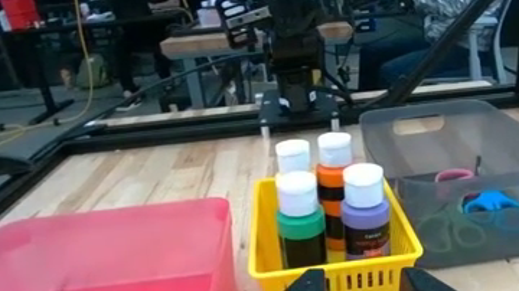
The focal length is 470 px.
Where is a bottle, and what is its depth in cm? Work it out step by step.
Position in the image: (366, 206)
Endpoints: (342, 211), (388, 211)
Span in pixels = 388 − 342 = 46 px
Physical span ≈ 3.1 cm
Distance = focal length × physical span ÷ span in pixels = 470 × 3.1 ÷ 46 = 31.7 cm
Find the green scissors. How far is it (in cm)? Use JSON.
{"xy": [449, 232], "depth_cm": 36.0}
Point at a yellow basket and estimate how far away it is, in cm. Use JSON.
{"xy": [362, 281], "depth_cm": 31.2}
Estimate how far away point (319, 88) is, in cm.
72.9
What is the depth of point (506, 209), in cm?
35.5
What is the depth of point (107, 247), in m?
0.385
